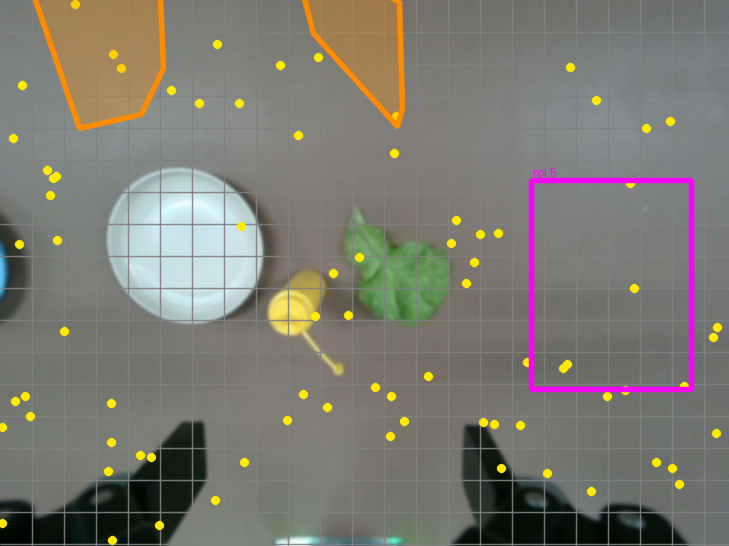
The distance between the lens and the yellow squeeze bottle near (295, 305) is 442mm.
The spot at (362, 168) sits 557mm from the camera.
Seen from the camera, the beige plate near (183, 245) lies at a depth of 574mm.
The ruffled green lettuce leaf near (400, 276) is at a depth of 572mm.
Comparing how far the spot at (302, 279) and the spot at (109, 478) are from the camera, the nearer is the spot at (302, 279).
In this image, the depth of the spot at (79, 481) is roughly 650mm.
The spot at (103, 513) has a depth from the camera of 99mm.
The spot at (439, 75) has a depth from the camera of 533mm.
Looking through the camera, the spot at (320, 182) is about 562mm away.
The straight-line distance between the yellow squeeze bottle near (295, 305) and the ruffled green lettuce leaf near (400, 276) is 176mm.
